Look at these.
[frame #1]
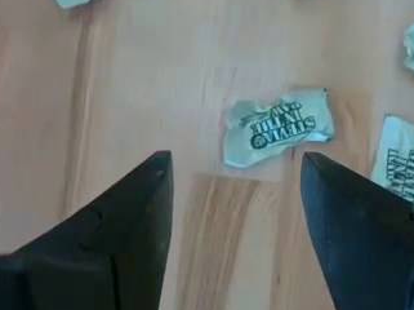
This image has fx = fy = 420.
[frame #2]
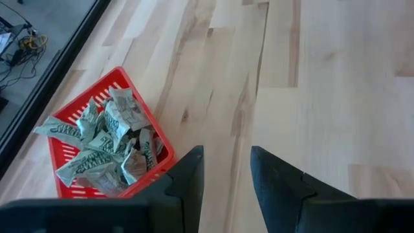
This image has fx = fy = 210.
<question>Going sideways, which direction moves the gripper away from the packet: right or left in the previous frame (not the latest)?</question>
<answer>left</answer>
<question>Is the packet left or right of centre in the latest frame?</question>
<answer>left</answer>
